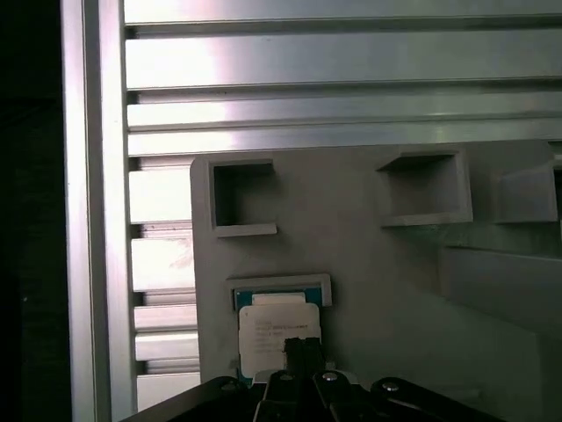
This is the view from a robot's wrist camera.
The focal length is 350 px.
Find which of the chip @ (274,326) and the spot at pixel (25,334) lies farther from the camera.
spot at pixel (25,334)
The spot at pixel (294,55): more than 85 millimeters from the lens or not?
yep
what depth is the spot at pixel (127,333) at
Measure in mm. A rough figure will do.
202
